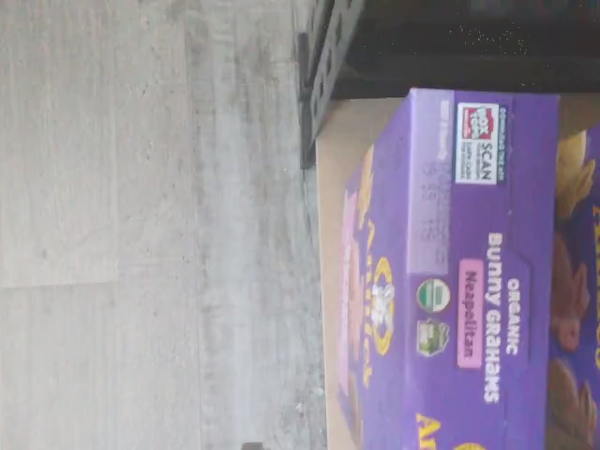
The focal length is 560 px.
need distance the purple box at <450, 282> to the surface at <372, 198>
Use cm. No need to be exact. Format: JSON {"answer_cm": 7}
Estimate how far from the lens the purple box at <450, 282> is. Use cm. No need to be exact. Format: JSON {"answer_cm": 17}
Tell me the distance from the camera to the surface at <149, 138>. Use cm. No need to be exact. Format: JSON {"answer_cm": 44}
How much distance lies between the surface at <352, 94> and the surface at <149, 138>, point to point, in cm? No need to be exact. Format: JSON {"answer_cm": 17}
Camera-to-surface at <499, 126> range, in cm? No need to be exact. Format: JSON {"answer_cm": 17}
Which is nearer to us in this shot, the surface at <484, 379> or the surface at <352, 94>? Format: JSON {"answer": "surface at <484, 379>"}
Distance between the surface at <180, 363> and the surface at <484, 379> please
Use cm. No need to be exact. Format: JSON {"answer_cm": 30}
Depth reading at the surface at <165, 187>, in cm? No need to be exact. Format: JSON {"answer_cm": 44}
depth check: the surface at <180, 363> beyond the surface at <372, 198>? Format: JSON {"answer": true}
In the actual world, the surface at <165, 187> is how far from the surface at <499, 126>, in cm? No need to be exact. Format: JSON {"answer_cm": 31}
